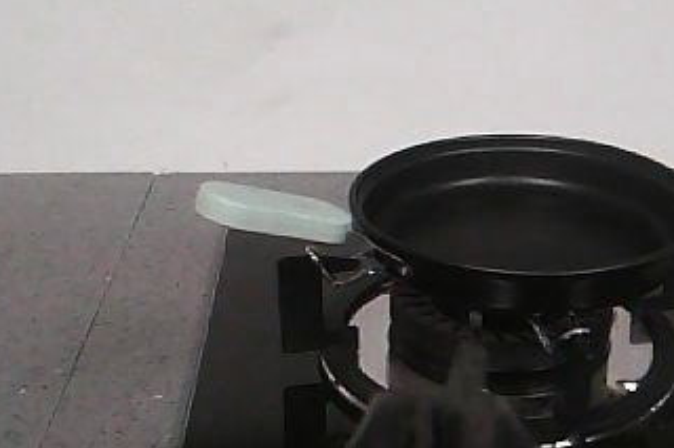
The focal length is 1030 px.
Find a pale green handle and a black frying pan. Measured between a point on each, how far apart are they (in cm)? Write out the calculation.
Pale green handle: pixel (245, 207), depth ≈ 39.3 cm
Black frying pan: pixel (536, 226), depth ≈ 53.1 cm
Difference in the image plane ≈ 12.2 cm
Depth difference = 53.1 − 39.3 = 13.8 cm
Straight-line distance = √(difference in the image plane² + depth difference²) = √(12.2² + 13.8²) = 18.4 cm
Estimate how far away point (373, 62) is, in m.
0.732
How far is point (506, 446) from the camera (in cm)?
10.3
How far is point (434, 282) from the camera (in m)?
0.425
